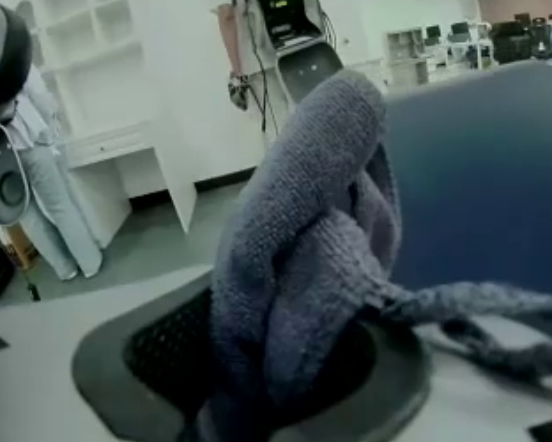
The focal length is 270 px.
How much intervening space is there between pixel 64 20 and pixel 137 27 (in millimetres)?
577

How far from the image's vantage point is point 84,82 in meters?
1.443

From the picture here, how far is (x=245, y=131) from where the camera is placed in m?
1.916

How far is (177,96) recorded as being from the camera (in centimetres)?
165.7

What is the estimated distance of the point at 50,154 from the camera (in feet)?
3.687

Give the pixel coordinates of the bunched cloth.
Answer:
(294, 223)

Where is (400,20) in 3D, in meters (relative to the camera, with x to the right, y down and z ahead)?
(2.558, -3.752, 3.988)

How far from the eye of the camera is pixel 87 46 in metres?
1.343

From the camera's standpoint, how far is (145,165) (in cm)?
196.9

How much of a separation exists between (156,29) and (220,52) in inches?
18.99

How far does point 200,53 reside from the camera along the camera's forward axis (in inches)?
61.35

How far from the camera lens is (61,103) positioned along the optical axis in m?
1.403

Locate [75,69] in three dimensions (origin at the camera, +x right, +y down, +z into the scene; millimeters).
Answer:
(-1439, -973, 1395)

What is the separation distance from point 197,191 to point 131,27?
135.6cm
